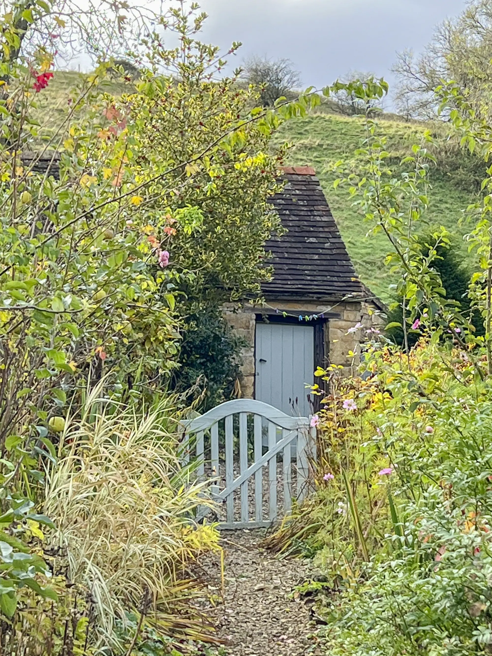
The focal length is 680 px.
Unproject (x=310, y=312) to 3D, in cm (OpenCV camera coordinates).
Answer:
(103, -24, 1095)

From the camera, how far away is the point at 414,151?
3.33 metres

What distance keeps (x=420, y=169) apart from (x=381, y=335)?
138 centimetres

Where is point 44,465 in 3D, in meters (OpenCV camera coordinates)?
(-1.15, 0.78, 3.90)

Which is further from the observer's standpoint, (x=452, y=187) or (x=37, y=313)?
(x=452, y=187)

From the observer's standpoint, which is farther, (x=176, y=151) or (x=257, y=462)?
(x=176, y=151)

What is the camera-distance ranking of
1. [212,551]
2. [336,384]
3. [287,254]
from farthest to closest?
[287,254], [336,384], [212,551]

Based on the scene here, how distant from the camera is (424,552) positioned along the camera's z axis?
2803mm

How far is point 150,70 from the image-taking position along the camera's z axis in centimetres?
302

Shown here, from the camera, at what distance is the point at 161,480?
14.7 ft

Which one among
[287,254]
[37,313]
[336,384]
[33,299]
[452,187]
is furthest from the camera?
[452,187]

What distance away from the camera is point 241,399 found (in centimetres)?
586

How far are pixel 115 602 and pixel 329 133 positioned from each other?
31336 millimetres

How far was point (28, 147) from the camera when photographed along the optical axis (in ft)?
9.95

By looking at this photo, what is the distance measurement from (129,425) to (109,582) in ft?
5.74

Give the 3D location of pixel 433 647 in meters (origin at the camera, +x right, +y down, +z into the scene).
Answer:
(0.61, 1.04, 2.23)

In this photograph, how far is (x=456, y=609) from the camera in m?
2.16

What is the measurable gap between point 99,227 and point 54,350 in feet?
4.03

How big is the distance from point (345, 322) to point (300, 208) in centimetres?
266

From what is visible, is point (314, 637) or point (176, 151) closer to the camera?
point (314, 637)

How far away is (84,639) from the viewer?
8.95 feet

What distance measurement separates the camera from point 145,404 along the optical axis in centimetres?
538

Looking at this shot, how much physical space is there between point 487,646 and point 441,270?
1021 cm
